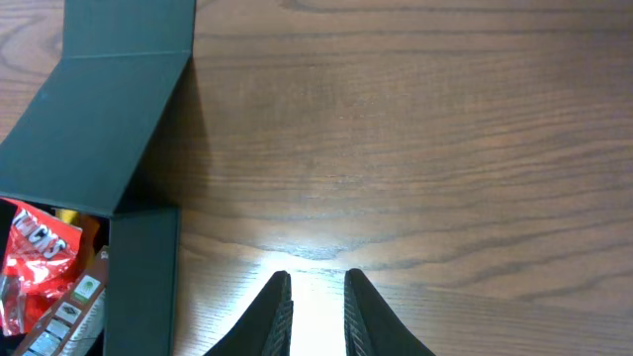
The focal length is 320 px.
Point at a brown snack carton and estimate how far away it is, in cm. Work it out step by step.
Pixel: (64, 332)
Edge pixels: (59, 299), (98, 334)
Size in the image = sqrt((98 - 59)**2 + (334 - 299)**2) = 52 px
Physical size ~ 4.4 cm
Distance from the camera = focal length * physical size / size in the image = 320 * 4.4 / 52 = 27.1 cm
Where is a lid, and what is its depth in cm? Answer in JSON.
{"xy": [73, 146], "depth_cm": 31.6}
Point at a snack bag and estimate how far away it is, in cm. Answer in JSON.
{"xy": [41, 266], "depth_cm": 30.5}
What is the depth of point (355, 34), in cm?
28.1
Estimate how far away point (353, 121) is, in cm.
28.2
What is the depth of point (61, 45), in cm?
40.6
